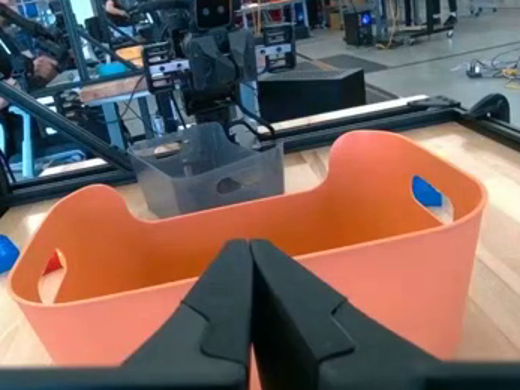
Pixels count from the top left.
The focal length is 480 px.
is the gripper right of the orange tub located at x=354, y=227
No.
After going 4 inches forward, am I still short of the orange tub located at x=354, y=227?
Yes.
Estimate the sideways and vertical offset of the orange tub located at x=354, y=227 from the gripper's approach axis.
4.4 inches to the right, 5.1 inches down.
